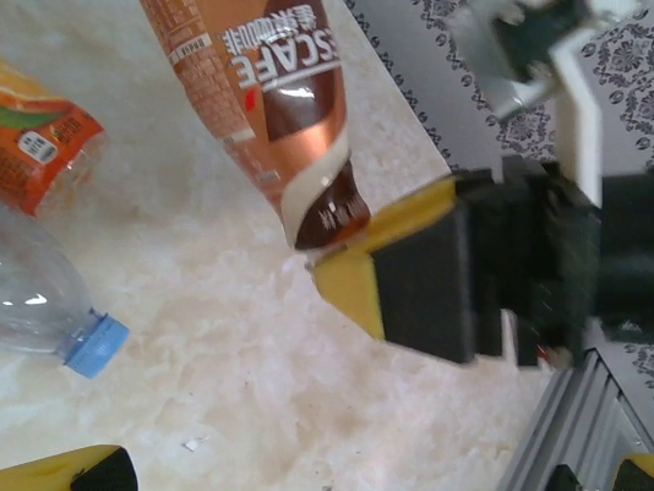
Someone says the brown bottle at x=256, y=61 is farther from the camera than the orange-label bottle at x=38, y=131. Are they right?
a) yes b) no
b
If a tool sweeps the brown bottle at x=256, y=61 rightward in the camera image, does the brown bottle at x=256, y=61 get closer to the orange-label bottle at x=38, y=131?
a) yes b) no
b
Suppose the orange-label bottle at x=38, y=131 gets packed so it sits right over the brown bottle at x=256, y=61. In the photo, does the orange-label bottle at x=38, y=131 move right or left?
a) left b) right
b
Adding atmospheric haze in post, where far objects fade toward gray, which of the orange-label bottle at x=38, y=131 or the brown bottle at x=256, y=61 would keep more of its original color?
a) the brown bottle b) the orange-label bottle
a
